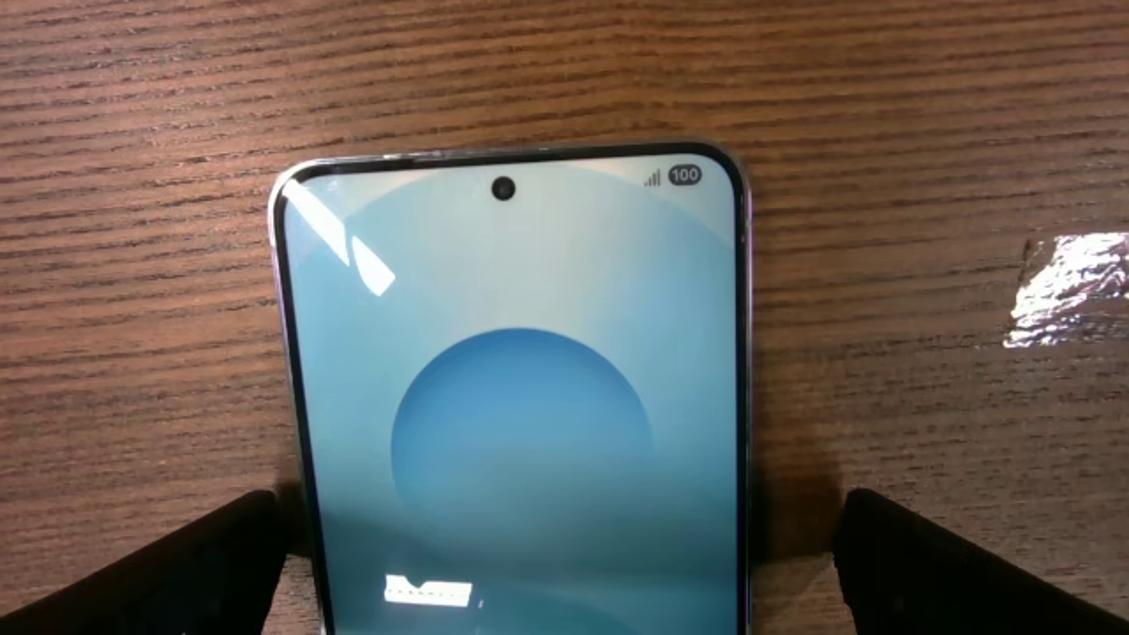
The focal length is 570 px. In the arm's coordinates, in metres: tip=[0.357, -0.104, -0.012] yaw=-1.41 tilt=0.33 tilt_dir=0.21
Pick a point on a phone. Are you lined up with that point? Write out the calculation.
Phone: at (515, 284)
Going straight down, the gripper lands at: (560, 521)
Gap right in the picture ≈ -0.008 m
Gap up in the picture ≈ 0.040 m
Picture right, in the arm's axes = (cos(yaw), sin(yaw)) = (cos(-1.41), sin(-1.41)) = (0.160, -0.987)
Picture up, in the arm's axes = (-sin(yaw), cos(yaw)) = (0.987, 0.160)
Move = gap right × picture right + gap up × picture up = -0.008 × (0.160, -0.987) + 0.040 × (0.987, 0.160) = (0.038, 0.014) m
New position = tip + move = (0.357, -0.104) + (0.038, 0.014) = (0.395, -0.090) m
Distance to move = √(0.038² + 0.014²) = 0.040 m
Lined up (within 0.02 m)? 0.040 ≥ 0.02, so no
